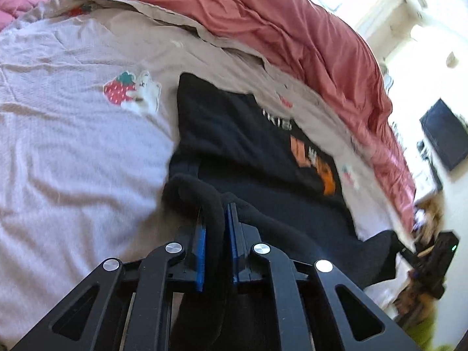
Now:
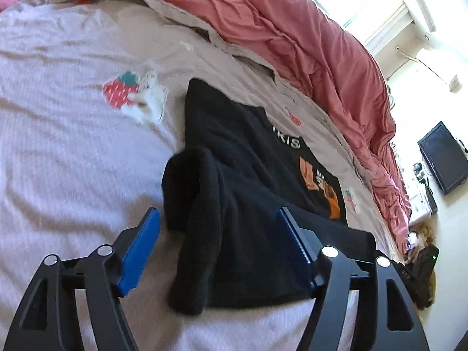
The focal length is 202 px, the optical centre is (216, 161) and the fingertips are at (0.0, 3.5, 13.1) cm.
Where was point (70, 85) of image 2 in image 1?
[75, 89]
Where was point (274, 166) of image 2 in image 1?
[261, 144]
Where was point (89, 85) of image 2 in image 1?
[91, 87]
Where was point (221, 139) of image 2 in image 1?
[210, 123]
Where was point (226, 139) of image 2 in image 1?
[215, 122]
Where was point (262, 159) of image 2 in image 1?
[250, 138]
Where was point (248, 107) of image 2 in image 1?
[236, 94]
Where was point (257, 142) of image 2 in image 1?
[245, 124]
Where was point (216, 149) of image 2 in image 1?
[205, 131]
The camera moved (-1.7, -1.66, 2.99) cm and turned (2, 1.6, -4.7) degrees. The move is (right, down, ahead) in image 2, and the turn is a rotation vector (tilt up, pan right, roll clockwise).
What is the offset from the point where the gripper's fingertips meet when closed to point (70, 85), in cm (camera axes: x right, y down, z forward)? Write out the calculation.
Match in image 1: (75, 89)
Lens distortion: too large to triangulate
Estimated depth ≈ 17.1 cm
Right of the camera ≈ -16.3 cm
Down from the camera ≈ -8.5 cm
From the fingertips = (right, down, depth) - fingertips = (-16.3, -8.5, 17.1) - (0.0, 3.5, 13.1) = (-16.3, -12.0, 4.0) cm
Would closing now pinch that exact spot? no
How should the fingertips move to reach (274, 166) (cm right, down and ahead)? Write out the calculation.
Match in image 1: (261, 144)
Lens distortion: small
Corrected for the turn = (261, 144) rotated by (-2, -1.6, 4.7) degrees = (256, 155)
Shift in x = 256 - 274 = -18 px
Pixels from centre = 256 - 216 = 40 px
Depth = (focal length * move right - pixels from centre * move ahead) / shift = (202 * (-1.7) - 40 * 2.99) / (-18) = (-343.4 - 119.6) / (-18) = -463 / (-18) = 25.7 cm
Right of the camera ≈ 7.6 cm
Down from the camera ≈ 0.7 cm
From the fingertips = (right, down, depth) - fingertips = (7.6, 0.7, 25.7) - (0.0, 3.5, 13.1) = (7.6, -2.8, 12.6) cm
Would closing now pinch that exact spot? no
